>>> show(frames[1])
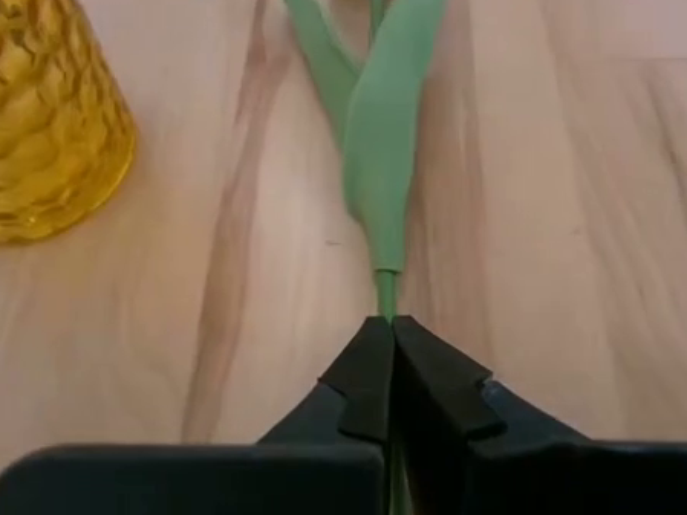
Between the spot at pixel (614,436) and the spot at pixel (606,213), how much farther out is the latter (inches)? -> 1 inch
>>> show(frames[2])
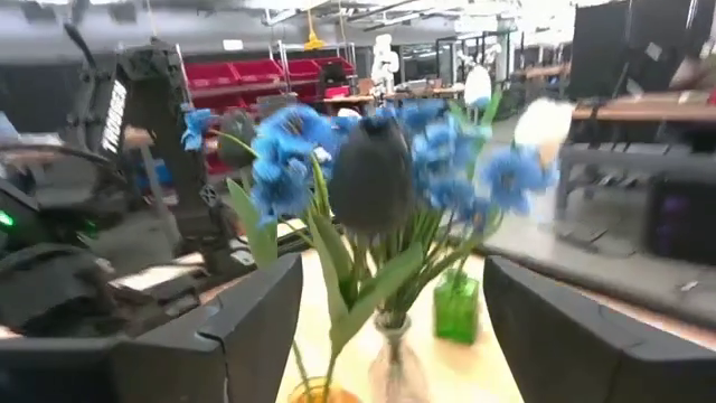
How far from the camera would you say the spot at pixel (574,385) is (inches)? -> 3 inches
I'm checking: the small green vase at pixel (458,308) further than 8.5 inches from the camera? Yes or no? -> yes
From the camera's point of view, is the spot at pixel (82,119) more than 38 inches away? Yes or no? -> no
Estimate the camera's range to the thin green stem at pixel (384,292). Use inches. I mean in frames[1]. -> 4 inches
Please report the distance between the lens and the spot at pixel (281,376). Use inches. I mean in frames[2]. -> 3 inches
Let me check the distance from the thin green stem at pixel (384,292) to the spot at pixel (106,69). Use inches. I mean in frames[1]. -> 3 inches
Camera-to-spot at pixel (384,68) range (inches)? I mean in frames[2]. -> 151 inches
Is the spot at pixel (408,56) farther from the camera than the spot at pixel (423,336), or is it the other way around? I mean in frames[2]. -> the spot at pixel (408,56)
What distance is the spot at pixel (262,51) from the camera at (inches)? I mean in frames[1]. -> 6 inches
